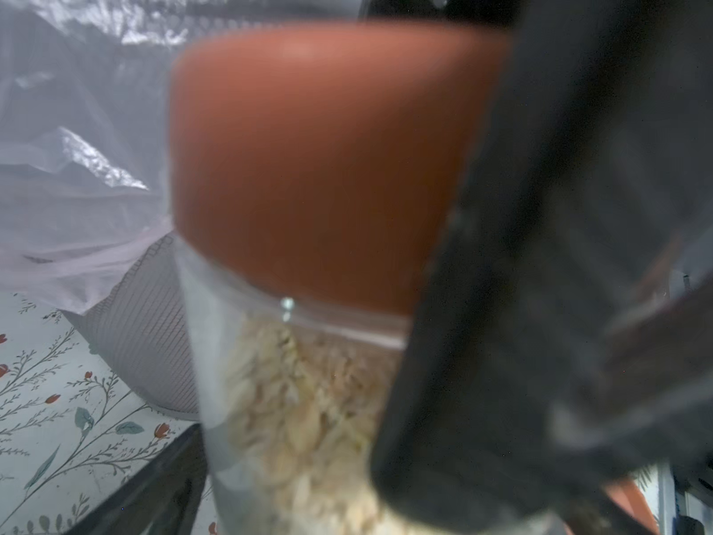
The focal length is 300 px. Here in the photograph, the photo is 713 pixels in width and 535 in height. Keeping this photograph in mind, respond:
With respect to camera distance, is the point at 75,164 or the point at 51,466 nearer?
the point at 75,164

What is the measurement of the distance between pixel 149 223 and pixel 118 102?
0.044 meters

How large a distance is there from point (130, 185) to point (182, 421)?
237 millimetres

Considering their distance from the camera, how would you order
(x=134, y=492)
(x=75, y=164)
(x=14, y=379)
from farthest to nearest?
(x=14, y=379)
(x=75, y=164)
(x=134, y=492)

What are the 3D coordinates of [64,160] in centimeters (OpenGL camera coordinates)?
(-9.1, 3.1, -9.3)

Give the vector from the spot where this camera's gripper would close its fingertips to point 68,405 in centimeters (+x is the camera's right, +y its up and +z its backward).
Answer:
(-25.5, -6.5, -16.9)

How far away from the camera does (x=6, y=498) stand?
0.216m

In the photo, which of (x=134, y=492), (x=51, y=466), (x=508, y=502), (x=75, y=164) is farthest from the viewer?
(x=51, y=466)

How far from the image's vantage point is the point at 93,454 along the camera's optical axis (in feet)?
0.794

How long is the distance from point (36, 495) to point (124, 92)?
0.966ft

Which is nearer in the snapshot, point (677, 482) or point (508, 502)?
point (508, 502)

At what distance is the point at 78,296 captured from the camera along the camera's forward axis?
0.447 feet

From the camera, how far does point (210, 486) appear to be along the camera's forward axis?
0.233 m

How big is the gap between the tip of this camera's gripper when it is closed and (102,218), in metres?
0.117

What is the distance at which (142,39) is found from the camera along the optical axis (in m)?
0.084

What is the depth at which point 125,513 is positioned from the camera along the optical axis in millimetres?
62

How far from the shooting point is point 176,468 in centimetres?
7.8

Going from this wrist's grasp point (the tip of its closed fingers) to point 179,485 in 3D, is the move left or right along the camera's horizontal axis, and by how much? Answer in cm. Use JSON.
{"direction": "left", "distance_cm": 4.7}

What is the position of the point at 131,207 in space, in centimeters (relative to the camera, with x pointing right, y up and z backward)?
(-8.5, 2.1, -11.3)

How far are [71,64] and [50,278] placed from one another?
0.289 feet

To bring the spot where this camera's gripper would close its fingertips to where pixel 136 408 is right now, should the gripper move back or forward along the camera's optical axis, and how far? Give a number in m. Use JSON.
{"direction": "forward", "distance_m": 0.176}

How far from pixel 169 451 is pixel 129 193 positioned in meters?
0.082

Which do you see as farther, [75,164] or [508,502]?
[75,164]

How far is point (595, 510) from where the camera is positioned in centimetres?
6.1

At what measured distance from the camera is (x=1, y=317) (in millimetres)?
317

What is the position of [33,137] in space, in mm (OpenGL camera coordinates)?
(-95, 36, -87)

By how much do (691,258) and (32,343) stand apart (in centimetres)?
94.8
